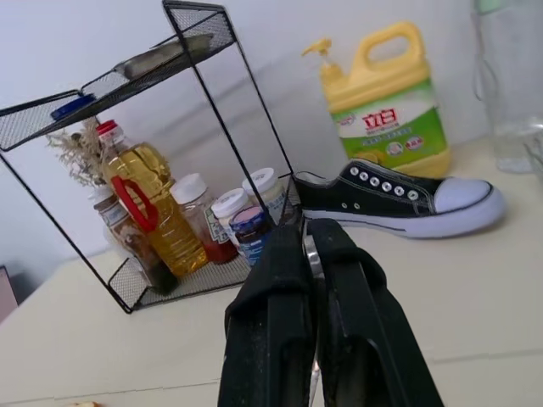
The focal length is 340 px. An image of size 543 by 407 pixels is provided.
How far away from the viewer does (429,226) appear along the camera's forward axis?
380mm

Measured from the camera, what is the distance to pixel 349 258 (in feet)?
0.23

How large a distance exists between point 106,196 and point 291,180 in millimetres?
276

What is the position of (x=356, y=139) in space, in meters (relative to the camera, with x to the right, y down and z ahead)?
(0.129, -0.095, 0.486)

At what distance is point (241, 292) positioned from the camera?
0.07m

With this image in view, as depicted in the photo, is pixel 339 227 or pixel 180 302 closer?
pixel 339 227

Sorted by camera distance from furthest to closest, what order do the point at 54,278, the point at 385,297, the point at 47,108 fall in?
the point at 54,278
the point at 47,108
the point at 385,297

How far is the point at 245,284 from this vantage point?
0.07 m

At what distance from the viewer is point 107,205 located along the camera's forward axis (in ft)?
1.57

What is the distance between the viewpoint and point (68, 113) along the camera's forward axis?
389 mm

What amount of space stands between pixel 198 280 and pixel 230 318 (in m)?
0.48

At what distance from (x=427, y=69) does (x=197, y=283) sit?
44.2 cm

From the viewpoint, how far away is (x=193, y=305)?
480mm

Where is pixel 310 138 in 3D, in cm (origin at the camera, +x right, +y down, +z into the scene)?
(7.4, -11.4, 57.9)

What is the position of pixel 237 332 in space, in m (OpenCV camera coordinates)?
(-0.006, 0.024, 0.063)

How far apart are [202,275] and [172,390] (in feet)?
0.65

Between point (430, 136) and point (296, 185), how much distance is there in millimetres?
202

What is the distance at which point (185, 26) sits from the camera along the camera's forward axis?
0.35m

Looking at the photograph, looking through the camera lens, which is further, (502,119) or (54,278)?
(54,278)

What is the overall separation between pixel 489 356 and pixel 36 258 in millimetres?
1006

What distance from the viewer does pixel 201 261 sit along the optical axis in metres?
0.55

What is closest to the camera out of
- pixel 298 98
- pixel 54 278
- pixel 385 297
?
pixel 385 297

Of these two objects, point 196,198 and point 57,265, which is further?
point 57,265
